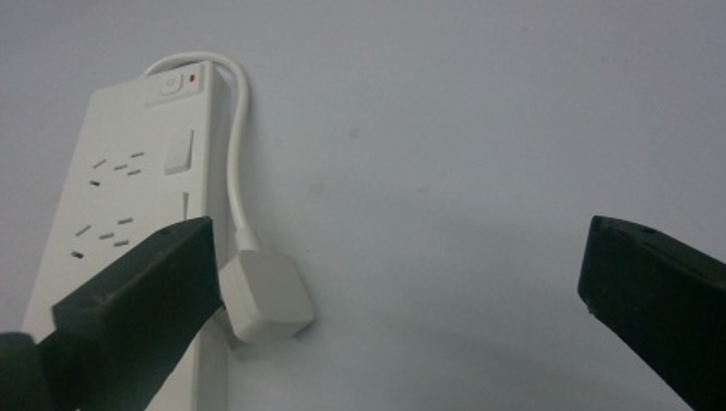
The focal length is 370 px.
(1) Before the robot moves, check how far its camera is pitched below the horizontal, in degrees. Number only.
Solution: 59
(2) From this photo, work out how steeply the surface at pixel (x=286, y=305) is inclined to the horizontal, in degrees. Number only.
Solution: 65
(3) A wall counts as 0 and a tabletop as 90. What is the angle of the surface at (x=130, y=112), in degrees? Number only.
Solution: 88
